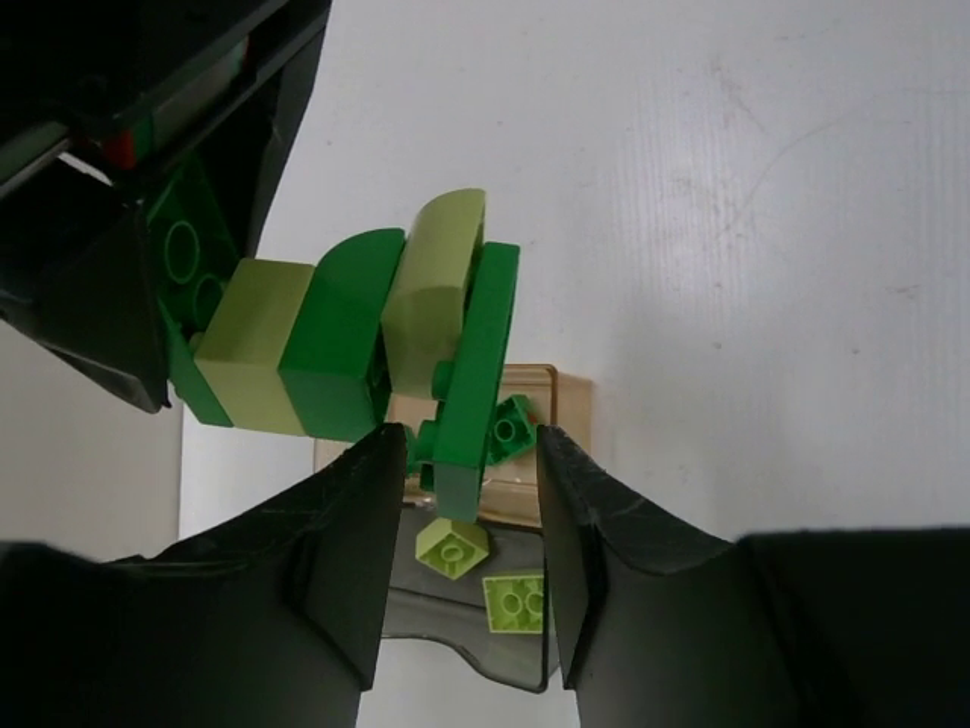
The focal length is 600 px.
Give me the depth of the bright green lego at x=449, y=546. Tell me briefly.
Estimated at 35.2 centimeters.

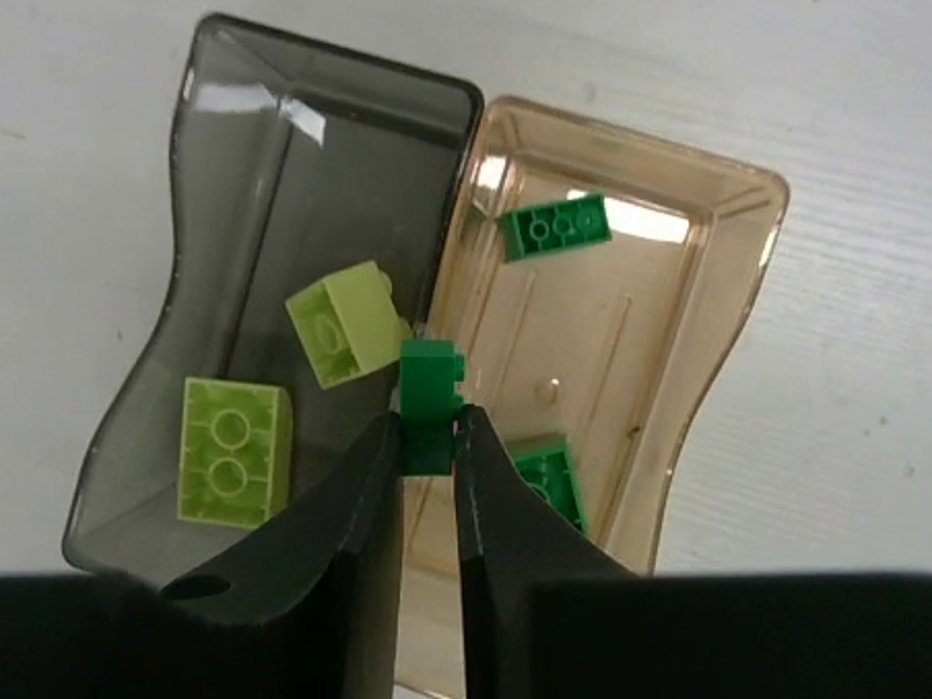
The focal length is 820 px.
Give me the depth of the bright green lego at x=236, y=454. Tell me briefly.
Estimated at 26.6 centimeters.

